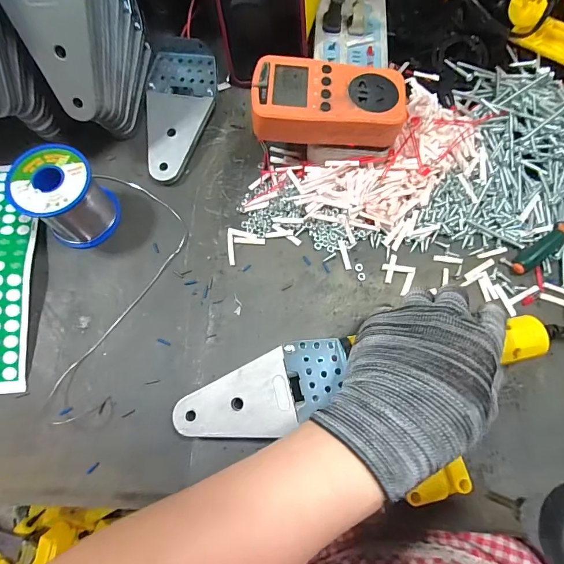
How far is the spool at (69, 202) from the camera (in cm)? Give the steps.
Edges: (16, 159), (115, 229)
Actual size ≈ 10.6 cm
Size in the image = √((115 − 16)² + (229 − 159)²) = 121 px
Focal length ≈ 370 px
Depth = focal length × actual size / size in the image = 370 × 10.6 / 121 = 32.4 cm
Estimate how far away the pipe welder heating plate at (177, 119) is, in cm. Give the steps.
Edges: (171, 37), (171, 183)
Actual size ≈ 14.4 cm
Size in the image = 183 − 37 = 146 px
Depth = focal length × actual size / size in the image = 370 × 14.4 / 146 = 36.5 cm
